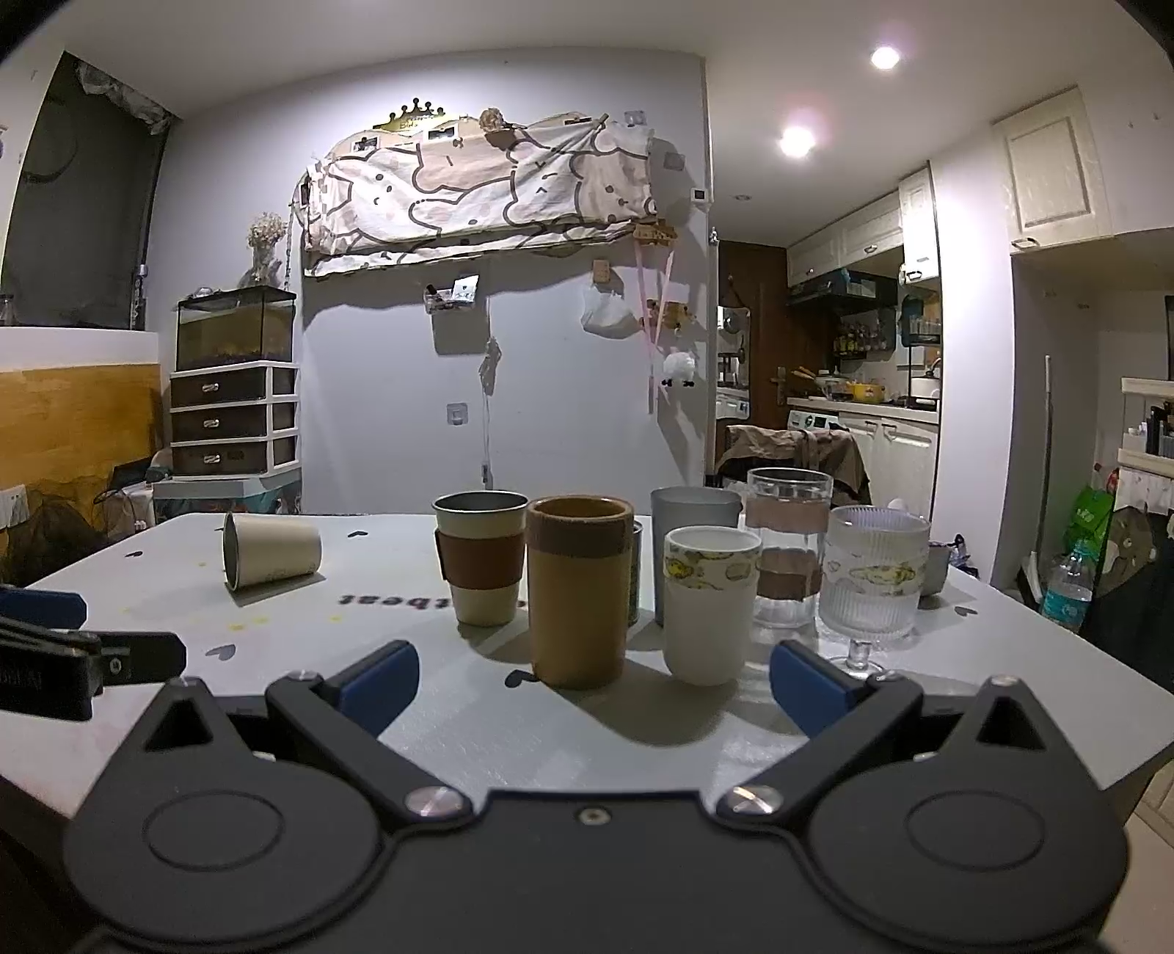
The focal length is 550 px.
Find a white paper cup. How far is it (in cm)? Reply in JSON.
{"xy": [711, 564], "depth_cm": 32.3}
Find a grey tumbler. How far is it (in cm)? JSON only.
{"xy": [674, 505], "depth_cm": 42.1}
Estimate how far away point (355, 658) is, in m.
0.38
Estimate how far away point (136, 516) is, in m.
1.01
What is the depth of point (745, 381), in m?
3.45
